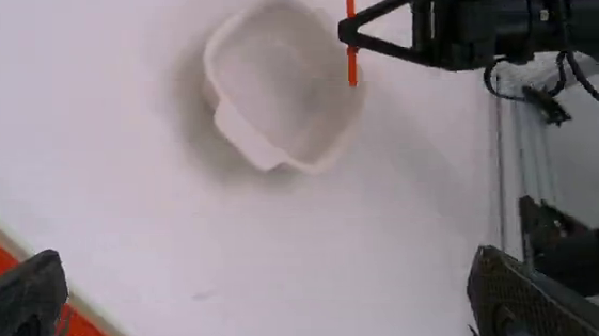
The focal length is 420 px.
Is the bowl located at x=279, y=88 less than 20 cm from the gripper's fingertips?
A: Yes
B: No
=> B
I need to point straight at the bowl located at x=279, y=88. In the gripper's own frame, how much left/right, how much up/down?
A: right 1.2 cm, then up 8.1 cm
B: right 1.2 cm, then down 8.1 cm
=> B
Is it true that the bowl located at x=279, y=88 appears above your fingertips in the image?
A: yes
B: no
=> A
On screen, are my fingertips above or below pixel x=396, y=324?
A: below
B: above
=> B
